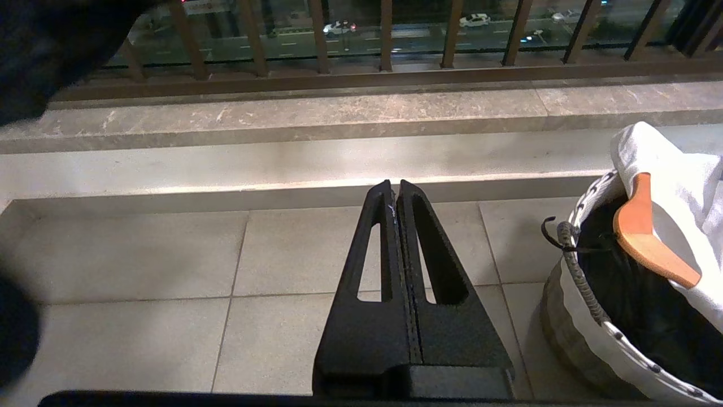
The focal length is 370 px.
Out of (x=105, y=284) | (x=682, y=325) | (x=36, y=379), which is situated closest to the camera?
(x=682, y=325)

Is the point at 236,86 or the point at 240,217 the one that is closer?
the point at 236,86

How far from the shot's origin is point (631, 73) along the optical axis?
75.2 cm

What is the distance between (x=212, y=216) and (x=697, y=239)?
0.931 meters

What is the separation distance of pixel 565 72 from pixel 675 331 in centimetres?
52.1

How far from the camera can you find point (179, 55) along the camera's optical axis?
0.737 m

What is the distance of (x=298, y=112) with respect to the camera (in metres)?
0.753

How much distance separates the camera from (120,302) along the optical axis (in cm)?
80.1

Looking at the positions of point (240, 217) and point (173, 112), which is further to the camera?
point (240, 217)

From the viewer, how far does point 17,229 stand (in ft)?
3.019

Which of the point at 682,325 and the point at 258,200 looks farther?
the point at 258,200

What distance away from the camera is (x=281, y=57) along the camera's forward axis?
758mm

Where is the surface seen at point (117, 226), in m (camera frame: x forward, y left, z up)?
(0.925, 0.614, -0.055)

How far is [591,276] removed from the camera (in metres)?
0.502

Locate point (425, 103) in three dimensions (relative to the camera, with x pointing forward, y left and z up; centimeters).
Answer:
(75.9, -13.1, 20.7)

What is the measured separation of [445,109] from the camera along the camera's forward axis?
74.8 centimetres

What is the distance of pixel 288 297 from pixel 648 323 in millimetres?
617

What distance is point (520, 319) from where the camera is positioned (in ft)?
2.434

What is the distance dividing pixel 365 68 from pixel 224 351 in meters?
0.633

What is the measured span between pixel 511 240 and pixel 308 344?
20.14 inches

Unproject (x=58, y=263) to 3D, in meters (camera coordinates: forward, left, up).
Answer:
(0.869, 0.718, -0.140)

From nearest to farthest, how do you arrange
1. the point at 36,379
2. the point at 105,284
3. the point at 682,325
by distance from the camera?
the point at 682,325
the point at 36,379
the point at 105,284

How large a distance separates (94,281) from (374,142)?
71.1cm
